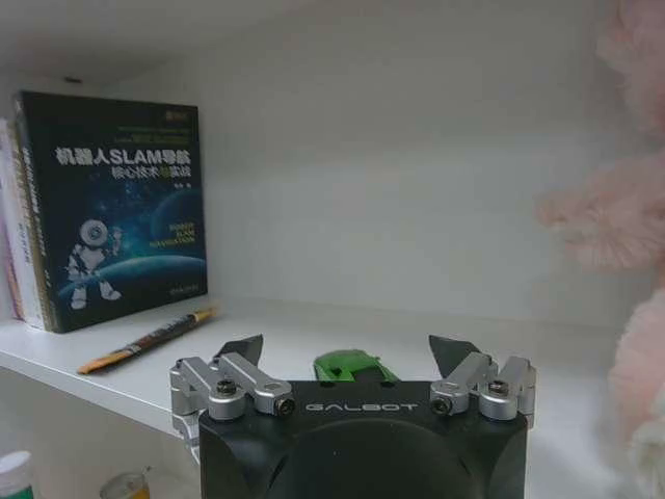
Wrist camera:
Q1. Work out which of the point at (484, 332) and the car at (351, 366) is closer to the camera.
A1. the car at (351, 366)

Q2. Distance of the pencil at (151, 339) from camera < 61 centimetres? Reply YES or NO.
A2. YES

Q3. Which is closer to the camera if you compare the point at (633, 282) and the point at (407, 131)?
A3. the point at (633, 282)

